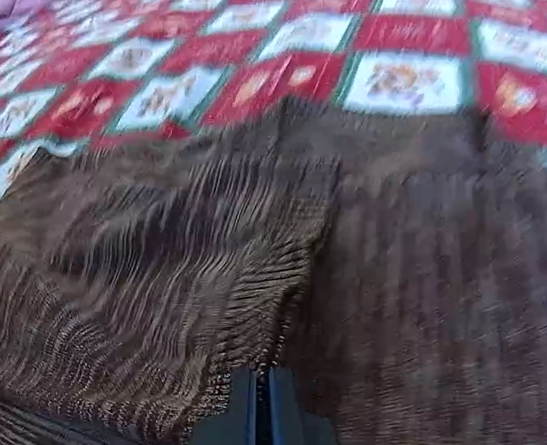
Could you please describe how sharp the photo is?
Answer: Somewhat blurry, with visible motion blur.
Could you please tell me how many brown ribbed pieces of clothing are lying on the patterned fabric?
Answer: There is one brown ribbed piece of clothing.
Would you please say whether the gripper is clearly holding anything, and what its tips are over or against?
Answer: It isn't clearly holding anything, but its tips are over or against the brown ribbed fabric.
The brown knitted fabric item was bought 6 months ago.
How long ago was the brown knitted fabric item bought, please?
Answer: 6 months ago
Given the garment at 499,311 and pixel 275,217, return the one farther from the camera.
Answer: pixel 275,217
